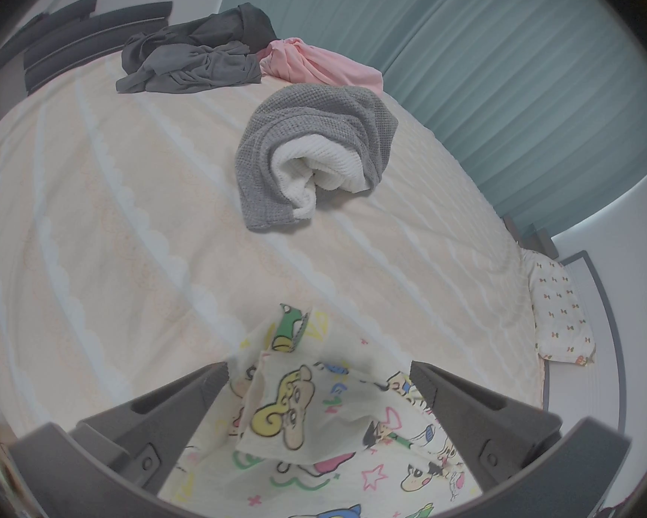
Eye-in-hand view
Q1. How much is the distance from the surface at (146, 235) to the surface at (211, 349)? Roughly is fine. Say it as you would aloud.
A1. ninety-five millimetres

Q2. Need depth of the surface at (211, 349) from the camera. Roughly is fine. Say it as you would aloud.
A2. one hundred five millimetres

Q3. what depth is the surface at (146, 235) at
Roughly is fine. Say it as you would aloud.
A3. one hundred eleven millimetres

